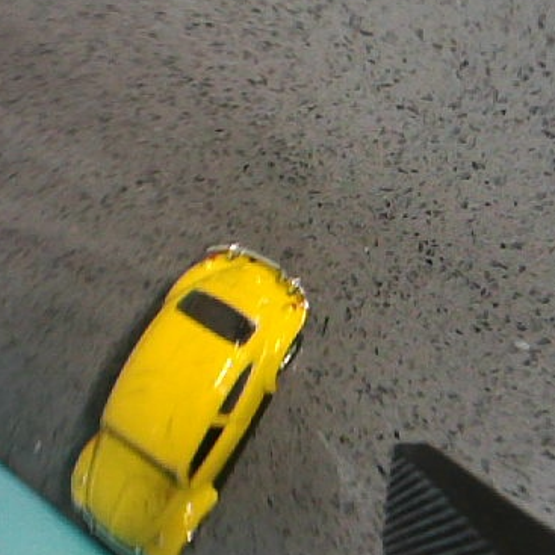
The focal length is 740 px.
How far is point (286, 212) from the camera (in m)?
0.261
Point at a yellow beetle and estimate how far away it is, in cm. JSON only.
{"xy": [197, 377], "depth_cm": 22.9}
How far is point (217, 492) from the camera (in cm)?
25.7
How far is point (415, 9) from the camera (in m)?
0.251
